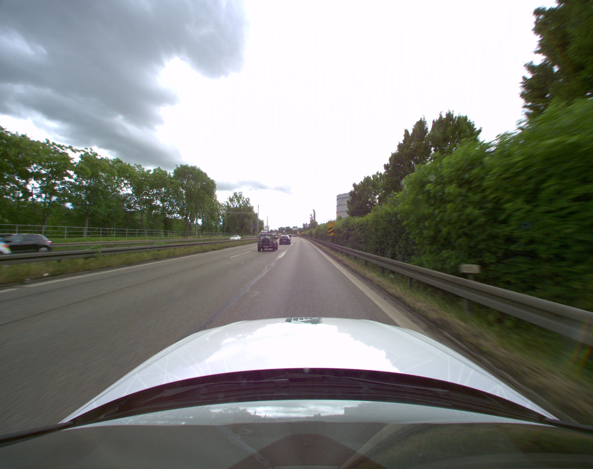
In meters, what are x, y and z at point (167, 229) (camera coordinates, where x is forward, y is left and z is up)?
(48.82, 29.23, 0.84)

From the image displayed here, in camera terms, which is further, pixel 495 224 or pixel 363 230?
pixel 363 230

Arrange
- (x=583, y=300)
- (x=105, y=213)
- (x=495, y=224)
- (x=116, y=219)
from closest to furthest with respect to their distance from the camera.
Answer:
(x=583, y=300)
(x=495, y=224)
(x=105, y=213)
(x=116, y=219)

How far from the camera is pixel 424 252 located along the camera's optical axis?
5.81 meters

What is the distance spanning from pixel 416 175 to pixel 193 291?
22.0 ft

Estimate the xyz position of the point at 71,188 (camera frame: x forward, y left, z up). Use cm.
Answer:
(3015, 3121, 601)

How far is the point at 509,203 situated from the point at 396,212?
10.9 ft

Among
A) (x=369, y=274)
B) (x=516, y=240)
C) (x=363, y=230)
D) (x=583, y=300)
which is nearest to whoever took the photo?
(x=583, y=300)

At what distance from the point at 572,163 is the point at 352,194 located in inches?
1108

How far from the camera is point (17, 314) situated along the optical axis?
4416 mm

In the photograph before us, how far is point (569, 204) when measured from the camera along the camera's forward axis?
113 inches

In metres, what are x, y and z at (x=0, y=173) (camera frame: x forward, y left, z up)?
(22.65, 30.65, 6.04)

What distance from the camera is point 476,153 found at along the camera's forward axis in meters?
4.49

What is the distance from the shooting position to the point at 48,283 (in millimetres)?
7259

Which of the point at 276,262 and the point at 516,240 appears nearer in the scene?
the point at 516,240

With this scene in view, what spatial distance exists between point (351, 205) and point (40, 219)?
37.7m

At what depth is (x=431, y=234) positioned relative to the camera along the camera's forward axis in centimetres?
517

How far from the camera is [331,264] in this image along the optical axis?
1146 centimetres

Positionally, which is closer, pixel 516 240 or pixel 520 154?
pixel 520 154

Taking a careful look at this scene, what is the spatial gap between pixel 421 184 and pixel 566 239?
127 inches

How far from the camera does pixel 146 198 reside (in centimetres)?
4247

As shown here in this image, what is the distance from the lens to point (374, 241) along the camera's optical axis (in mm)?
10740

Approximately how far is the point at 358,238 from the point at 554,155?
1134 centimetres
